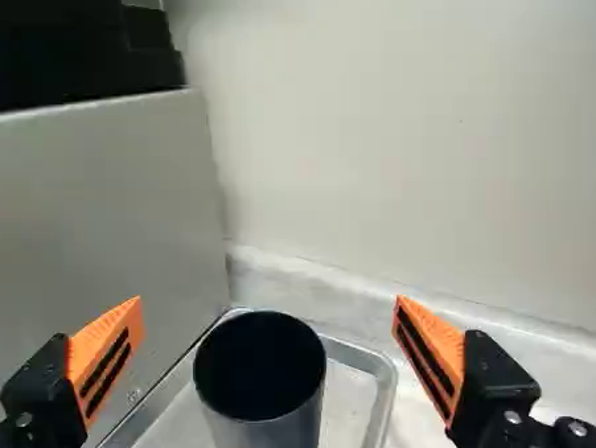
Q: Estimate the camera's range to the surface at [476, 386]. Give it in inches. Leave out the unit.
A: 4.3
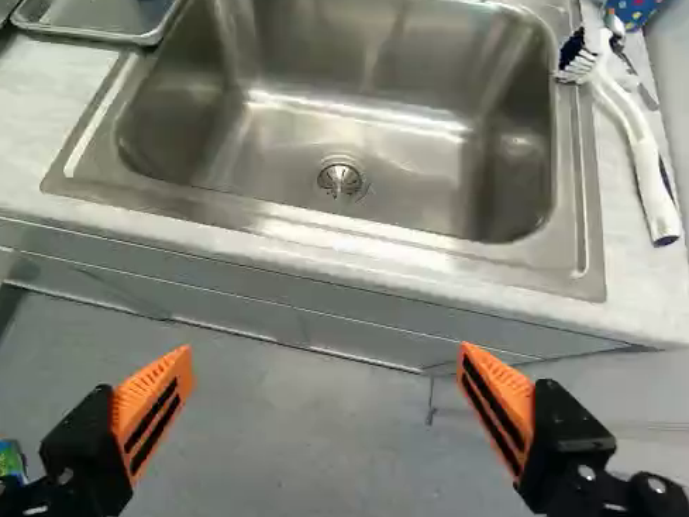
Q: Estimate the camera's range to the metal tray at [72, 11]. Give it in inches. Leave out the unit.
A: 19.3
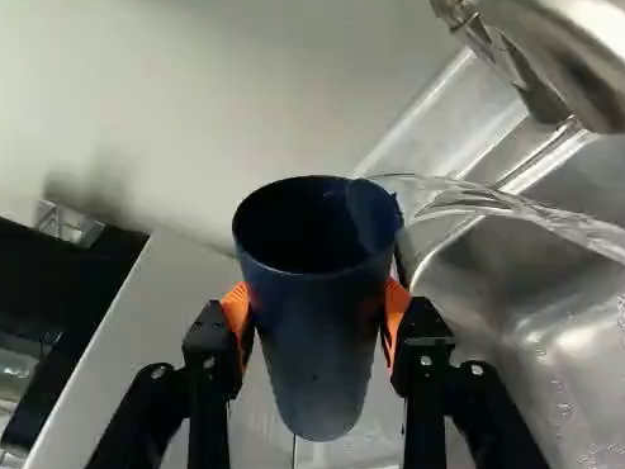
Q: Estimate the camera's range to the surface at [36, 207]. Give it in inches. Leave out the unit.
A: 18.1
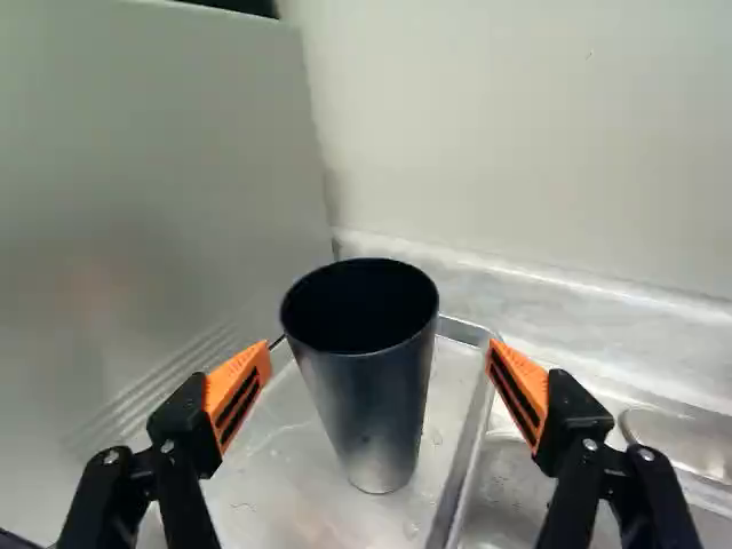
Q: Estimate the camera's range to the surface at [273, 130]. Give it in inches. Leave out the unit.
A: 9.9
